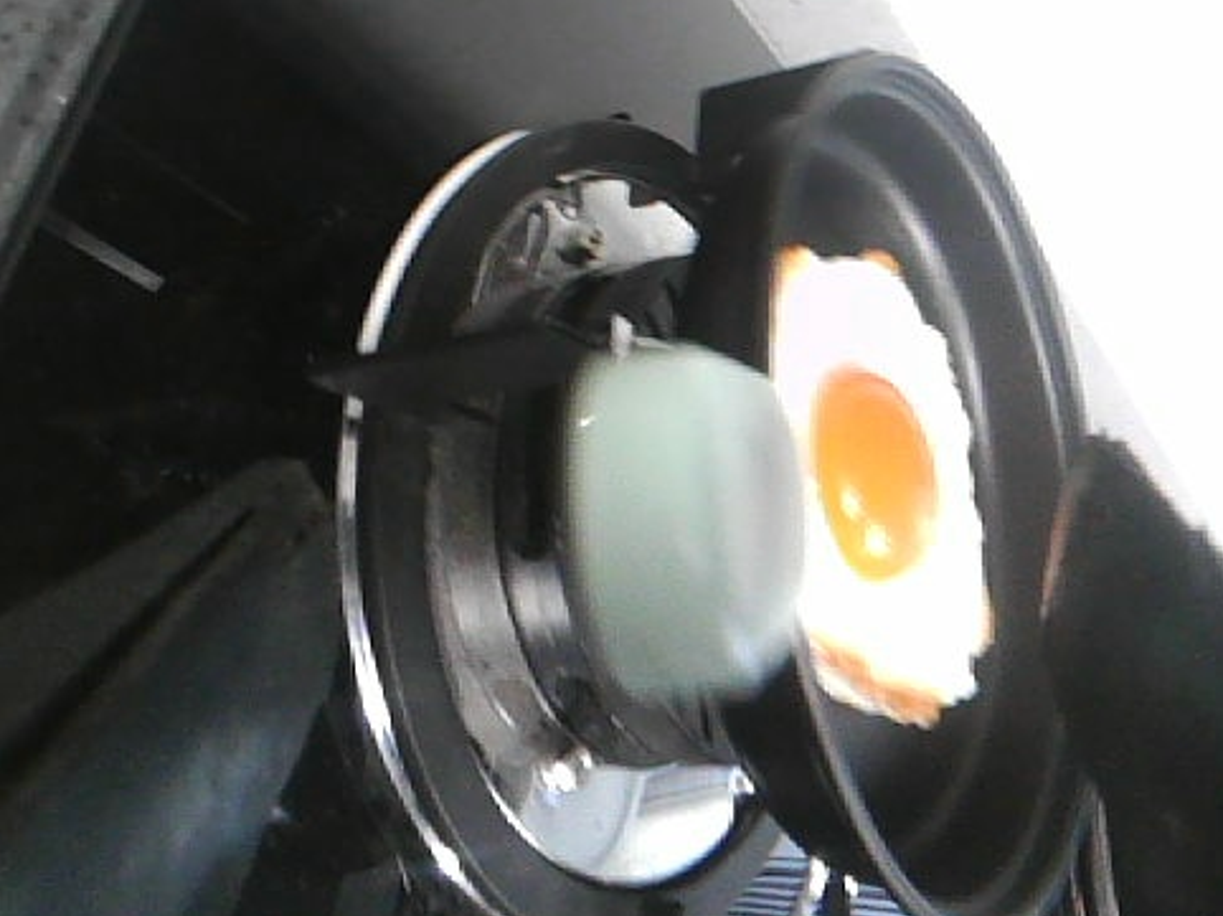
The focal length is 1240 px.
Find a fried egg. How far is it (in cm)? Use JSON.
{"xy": [894, 610], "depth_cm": 26.2}
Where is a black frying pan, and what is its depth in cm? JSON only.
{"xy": [856, 153], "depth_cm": 27.7}
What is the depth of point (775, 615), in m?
0.155
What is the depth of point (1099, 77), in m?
0.537
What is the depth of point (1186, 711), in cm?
8.3
